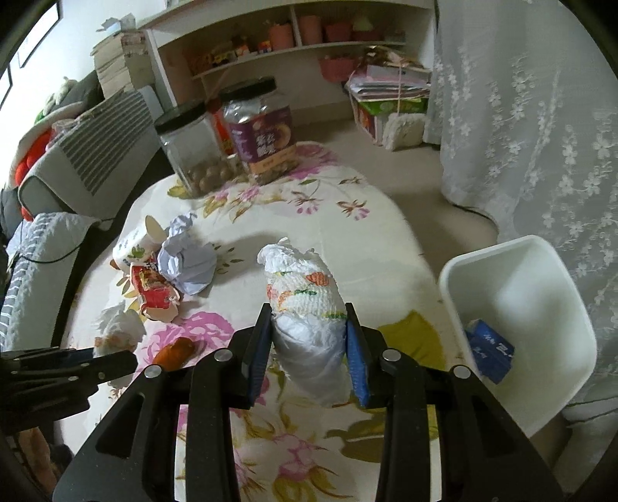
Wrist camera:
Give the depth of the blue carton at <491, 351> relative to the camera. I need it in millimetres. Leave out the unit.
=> 293
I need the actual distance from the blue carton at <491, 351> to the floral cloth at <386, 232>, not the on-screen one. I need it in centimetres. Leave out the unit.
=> 29.2
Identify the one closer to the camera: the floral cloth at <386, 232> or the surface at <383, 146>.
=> floral cloth at <386, 232>
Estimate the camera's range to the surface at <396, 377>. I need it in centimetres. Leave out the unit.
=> 6.4
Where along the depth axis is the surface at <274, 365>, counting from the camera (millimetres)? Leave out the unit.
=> 202
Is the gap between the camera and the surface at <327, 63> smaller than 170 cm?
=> yes
